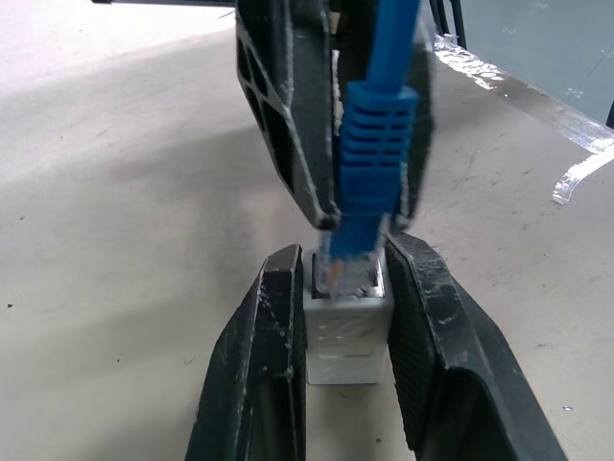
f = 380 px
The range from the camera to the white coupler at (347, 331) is 0.08m.
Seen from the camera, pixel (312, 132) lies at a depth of 0.06m.
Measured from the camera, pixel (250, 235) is 0.12m away.
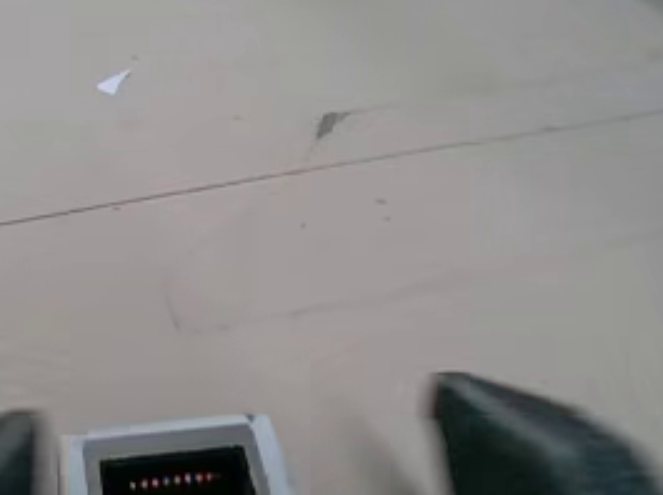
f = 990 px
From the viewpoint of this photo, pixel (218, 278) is 0.16m away.
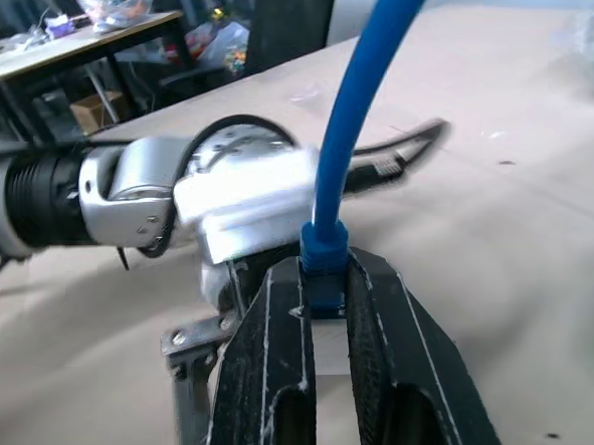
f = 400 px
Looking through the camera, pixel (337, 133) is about 0.07m away.
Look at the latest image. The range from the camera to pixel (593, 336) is 0.19m.
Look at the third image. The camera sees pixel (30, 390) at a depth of 0.22m.
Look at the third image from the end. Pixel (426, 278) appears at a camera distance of 0.07m.
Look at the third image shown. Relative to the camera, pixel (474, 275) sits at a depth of 0.23m.
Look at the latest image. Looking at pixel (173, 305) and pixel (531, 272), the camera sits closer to pixel (531, 272).
